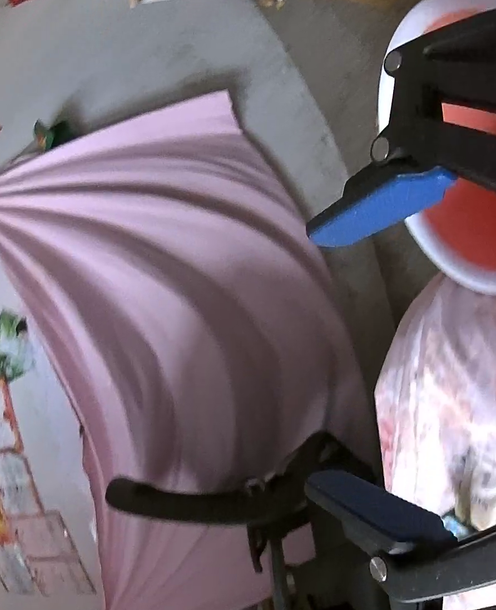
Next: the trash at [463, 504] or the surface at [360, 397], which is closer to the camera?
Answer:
trash at [463, 504]
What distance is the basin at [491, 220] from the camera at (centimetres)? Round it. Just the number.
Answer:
26
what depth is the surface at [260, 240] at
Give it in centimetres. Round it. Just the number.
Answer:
111
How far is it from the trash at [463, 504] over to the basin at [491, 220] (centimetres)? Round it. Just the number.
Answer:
27
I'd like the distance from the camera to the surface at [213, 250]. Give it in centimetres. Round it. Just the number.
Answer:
110
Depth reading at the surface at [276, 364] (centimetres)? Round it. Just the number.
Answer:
108
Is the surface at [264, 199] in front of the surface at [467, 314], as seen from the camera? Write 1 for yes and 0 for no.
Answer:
0
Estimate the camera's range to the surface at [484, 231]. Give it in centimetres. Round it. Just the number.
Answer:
27
